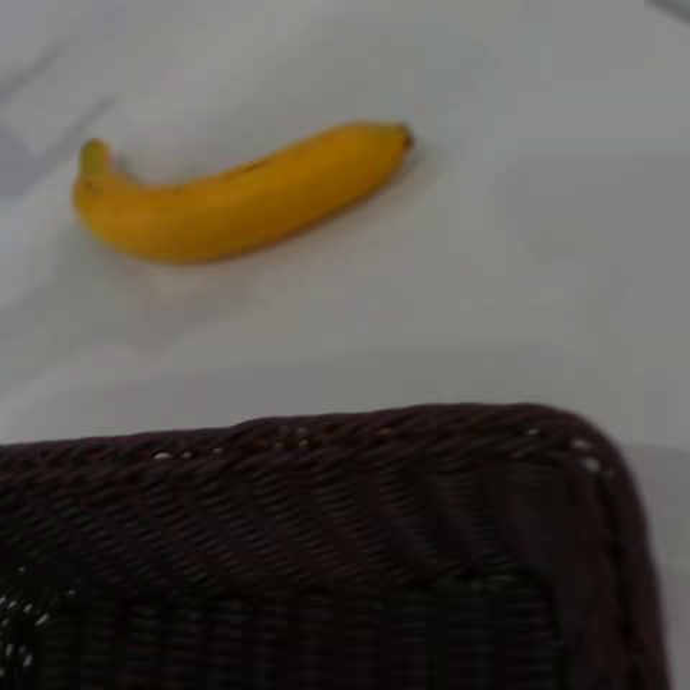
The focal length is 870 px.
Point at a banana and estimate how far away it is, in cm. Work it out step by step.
Location: (235, 212)
Edges: (75, 205), (378, 187)
Apparent span = √((378 − 75)² + (205 − 187)²) = 304 px
Actual span ≈ 16.3 cm
Depth = focal length × actual span / apparent span = 870 × 16.3 / 304 = 46.6 cm
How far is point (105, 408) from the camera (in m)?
0.448
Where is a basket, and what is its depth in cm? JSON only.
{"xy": [436, 546], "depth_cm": 34.6}
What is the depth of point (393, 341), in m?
0.428
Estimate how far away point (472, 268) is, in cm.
43.6
